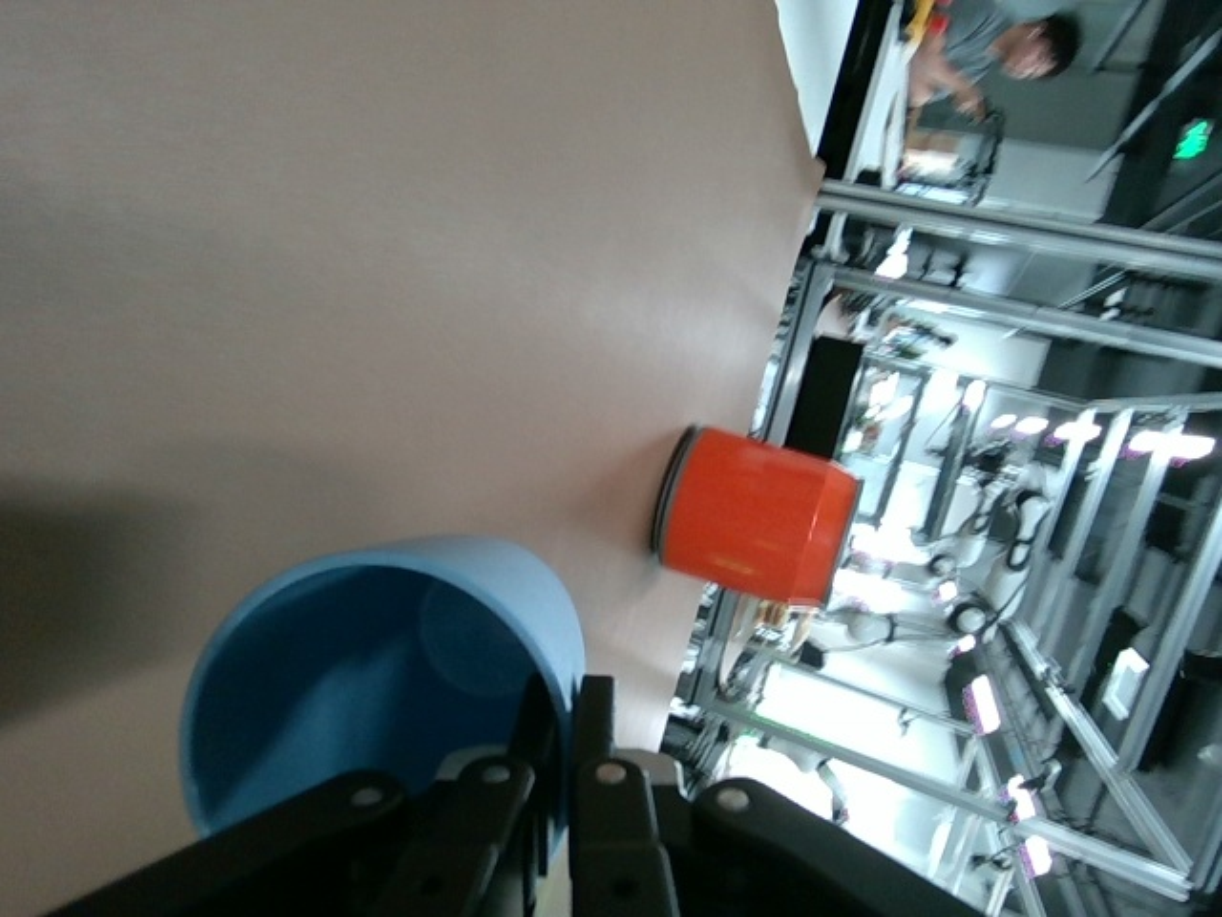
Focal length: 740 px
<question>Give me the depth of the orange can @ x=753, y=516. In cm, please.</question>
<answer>The orange can @ x=753, y=516 has a depth from the camera of 79 cm.</answer>
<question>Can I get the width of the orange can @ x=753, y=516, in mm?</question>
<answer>The real-world width of the orange can @ x=753, y=516 is close to 201 mm.</answer>
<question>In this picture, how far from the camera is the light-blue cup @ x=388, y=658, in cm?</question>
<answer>The light-blue cup @ x=388, y=658 has a depth from the camera of 21 cm.</answer>
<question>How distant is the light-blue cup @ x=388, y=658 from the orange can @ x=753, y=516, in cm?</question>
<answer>In the real scene, the orange can @ x=753, y=516 and the light-blue cup @ x=388, y=658 are separated by 62 cm, point to point.</answer>
